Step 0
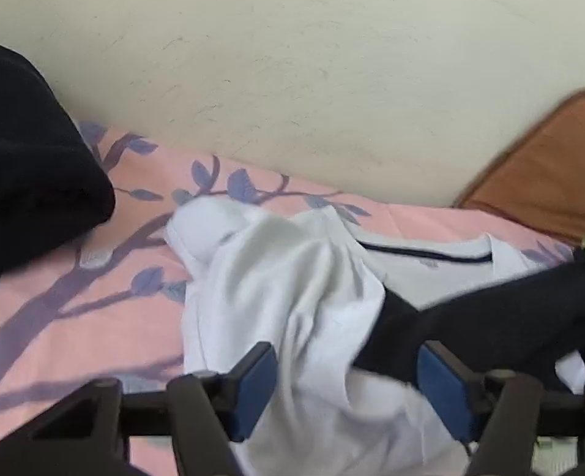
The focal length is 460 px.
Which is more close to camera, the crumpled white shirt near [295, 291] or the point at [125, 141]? crumpled white shirt near [295, 291]
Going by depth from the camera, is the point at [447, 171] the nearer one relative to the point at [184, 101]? No.
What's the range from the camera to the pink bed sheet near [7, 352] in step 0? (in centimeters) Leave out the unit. 17.5
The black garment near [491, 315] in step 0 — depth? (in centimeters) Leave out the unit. 25.7
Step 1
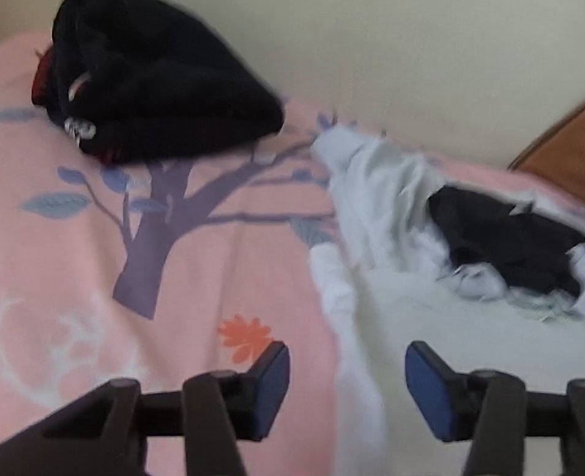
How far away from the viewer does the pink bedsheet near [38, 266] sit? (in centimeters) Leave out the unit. 20.7
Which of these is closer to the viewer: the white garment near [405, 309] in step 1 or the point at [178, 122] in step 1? white garment near [405, 309] in step 1
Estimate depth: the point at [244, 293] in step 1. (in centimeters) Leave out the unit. 24.3
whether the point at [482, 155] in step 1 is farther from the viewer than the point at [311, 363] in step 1 Yes.
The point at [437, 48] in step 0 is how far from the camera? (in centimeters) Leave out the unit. 37.6
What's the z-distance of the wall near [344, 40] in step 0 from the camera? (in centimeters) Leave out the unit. 36.3
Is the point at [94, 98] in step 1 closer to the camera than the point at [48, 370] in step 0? No.
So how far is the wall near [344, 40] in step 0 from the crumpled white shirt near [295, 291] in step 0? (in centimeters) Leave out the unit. 23.8
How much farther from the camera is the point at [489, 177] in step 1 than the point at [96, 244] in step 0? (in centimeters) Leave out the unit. 27.3
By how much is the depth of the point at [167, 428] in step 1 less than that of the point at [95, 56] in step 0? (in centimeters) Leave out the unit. 24.5
